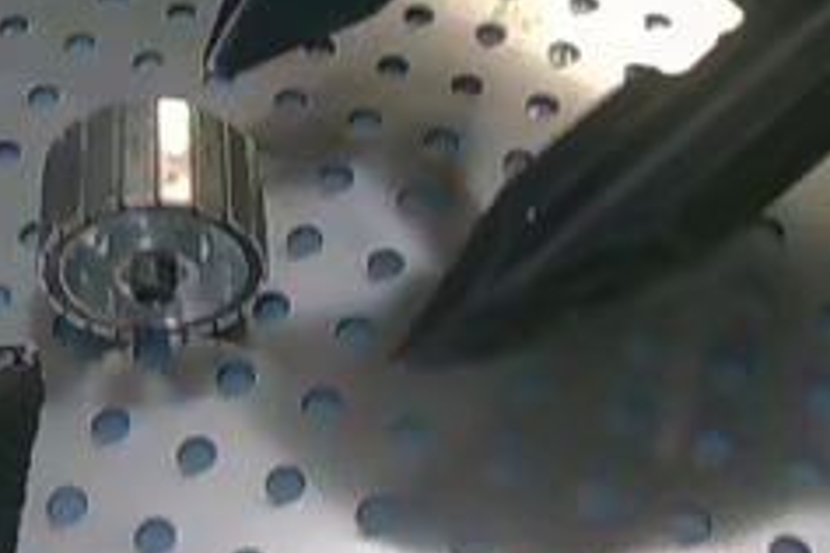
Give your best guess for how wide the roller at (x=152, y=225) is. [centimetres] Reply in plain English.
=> A gripper closing on the roller at (x=152, y=225) needs an opening of about 3.3 cm.
